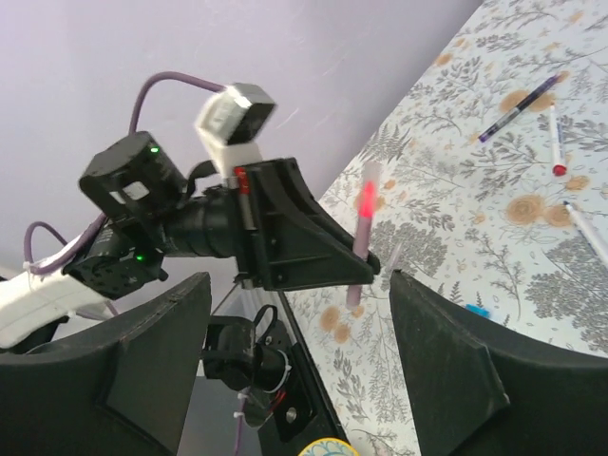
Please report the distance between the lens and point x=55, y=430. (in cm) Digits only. 6.1
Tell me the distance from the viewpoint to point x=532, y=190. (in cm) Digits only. 42.5
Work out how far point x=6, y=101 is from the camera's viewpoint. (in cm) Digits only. 57.3
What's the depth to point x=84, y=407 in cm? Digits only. 6.4
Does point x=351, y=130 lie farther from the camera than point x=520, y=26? Yes.
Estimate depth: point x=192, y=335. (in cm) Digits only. 12.3
